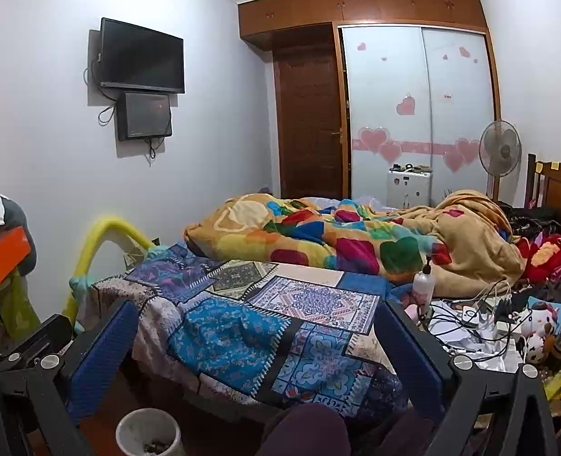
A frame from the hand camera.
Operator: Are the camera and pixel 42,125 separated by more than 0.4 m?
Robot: yes
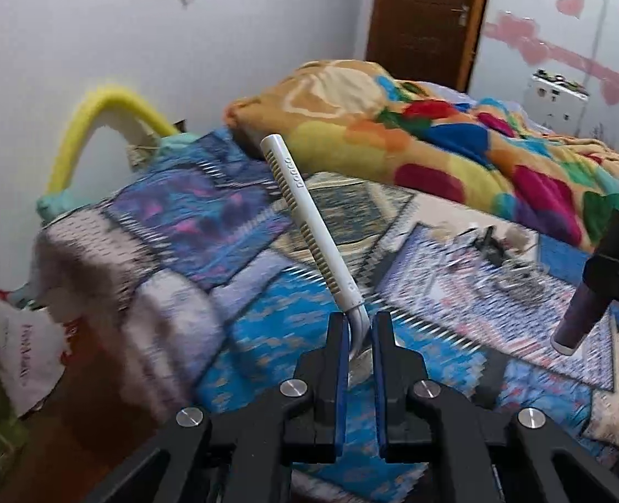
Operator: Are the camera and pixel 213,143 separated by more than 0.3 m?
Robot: yes
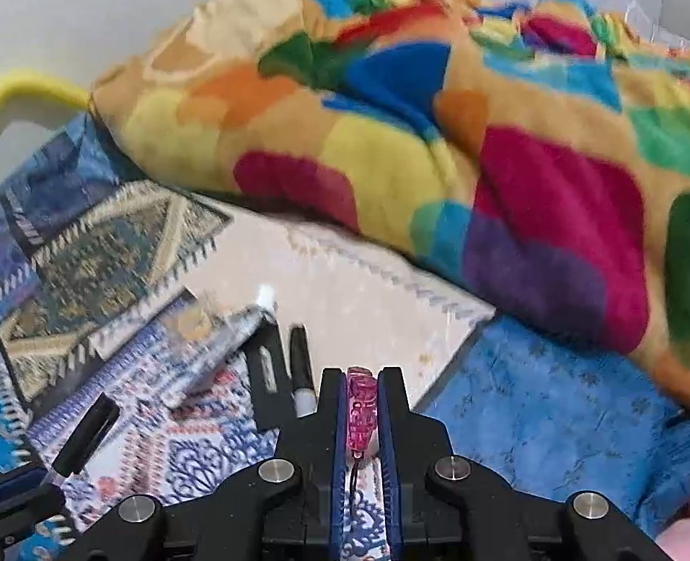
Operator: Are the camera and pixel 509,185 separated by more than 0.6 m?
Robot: no
